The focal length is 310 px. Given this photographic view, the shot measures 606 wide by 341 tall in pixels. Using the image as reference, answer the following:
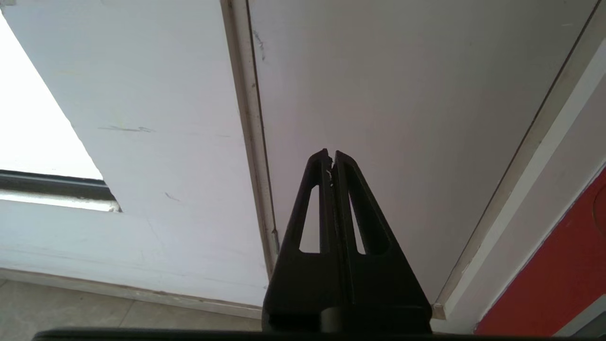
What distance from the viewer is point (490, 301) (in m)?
0.866

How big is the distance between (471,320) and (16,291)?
1735 mm

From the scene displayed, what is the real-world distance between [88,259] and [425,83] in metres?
1.231

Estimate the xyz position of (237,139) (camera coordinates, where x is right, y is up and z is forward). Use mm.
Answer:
(-138, 73, 643)

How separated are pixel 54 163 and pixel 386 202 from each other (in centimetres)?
94.6

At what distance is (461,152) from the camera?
0.612 metres

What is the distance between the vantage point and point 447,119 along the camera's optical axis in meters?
0.571

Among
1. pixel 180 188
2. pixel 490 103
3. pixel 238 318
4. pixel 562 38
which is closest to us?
pixel 562 38

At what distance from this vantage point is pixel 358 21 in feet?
1.597

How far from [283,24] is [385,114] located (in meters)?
0.242

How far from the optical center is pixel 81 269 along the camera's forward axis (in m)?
1.181

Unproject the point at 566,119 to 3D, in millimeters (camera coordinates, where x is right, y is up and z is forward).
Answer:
(436, 93, 514)

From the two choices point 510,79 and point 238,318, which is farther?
point 238,318

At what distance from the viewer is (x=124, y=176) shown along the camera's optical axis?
77.5cm

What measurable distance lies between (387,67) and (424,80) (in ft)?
0.226

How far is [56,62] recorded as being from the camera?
58.8cm

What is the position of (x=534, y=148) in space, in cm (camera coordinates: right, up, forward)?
(43.2, 4.9, 58.1)

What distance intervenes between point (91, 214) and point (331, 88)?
809 mm

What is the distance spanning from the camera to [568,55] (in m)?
0.475

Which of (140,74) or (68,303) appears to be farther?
(68,303)

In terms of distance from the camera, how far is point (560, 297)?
24.03 inches

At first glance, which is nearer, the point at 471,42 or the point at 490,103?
the point at 471,42

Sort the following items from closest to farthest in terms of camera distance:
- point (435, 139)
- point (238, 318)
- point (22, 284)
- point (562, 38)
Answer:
point (562, 38) → point (435, 139) → point (238, 318) → point (22, 284)
